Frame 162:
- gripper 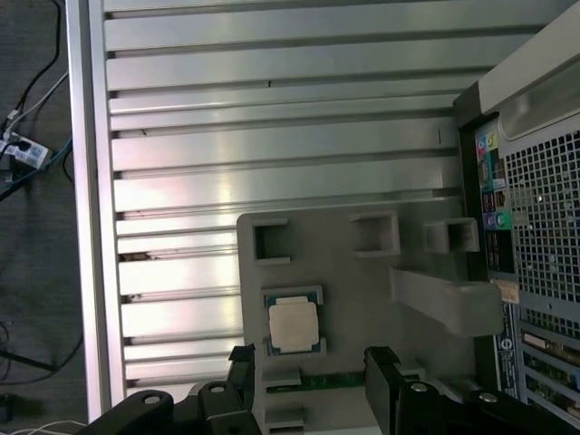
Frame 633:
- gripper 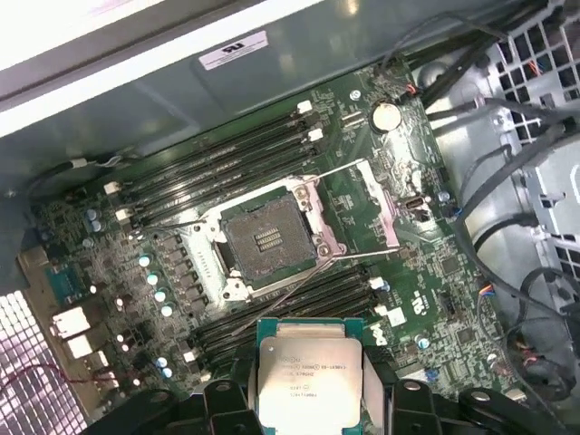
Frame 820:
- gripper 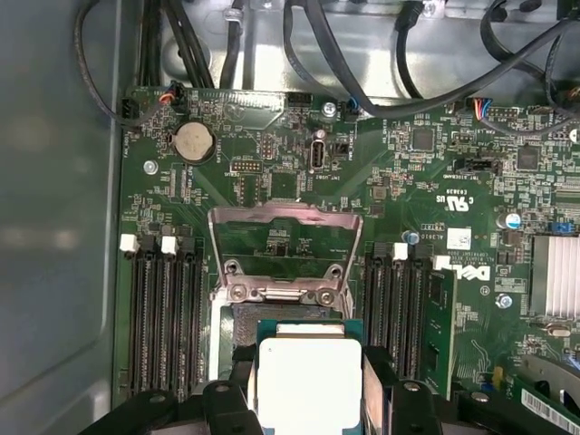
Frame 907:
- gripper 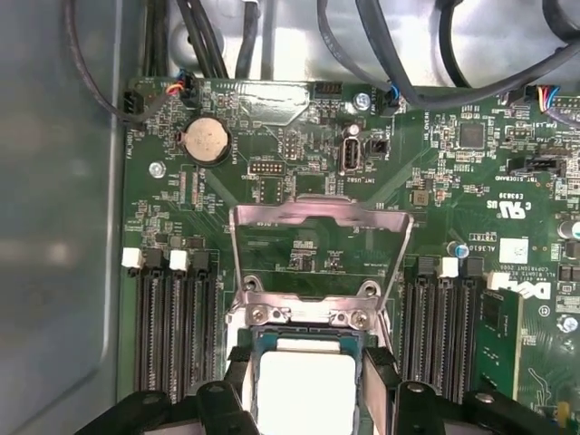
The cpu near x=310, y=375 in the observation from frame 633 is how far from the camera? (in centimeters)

Approx. 14.4 cm

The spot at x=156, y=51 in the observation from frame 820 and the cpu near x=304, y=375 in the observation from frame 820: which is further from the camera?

The spot at x=156, y=51 in the observation from frame 820

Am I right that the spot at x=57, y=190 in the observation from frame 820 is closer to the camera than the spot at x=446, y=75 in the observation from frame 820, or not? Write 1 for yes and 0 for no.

1

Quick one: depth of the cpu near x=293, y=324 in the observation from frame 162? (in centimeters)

Approx. 32.0 cm

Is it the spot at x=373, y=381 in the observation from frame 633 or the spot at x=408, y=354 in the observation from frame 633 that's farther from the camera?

The spot at x=408, y=354 in the observation from frame 633

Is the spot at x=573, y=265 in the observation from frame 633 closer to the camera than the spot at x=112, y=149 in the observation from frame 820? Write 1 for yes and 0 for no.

0

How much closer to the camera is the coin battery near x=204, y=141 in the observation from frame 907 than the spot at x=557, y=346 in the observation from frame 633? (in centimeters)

12.1 cm

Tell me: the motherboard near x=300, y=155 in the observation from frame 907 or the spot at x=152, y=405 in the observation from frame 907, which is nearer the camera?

The spot at x=152, y=405 in the observation from frame 907

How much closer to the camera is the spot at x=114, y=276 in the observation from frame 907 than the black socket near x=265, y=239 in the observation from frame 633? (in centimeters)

10.4 cm

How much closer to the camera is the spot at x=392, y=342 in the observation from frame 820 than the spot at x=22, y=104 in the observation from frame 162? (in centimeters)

95.6 cm

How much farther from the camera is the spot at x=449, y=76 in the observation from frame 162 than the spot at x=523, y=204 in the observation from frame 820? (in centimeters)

15.8 cm

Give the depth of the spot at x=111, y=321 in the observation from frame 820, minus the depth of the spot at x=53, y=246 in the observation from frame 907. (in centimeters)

6.6 cm

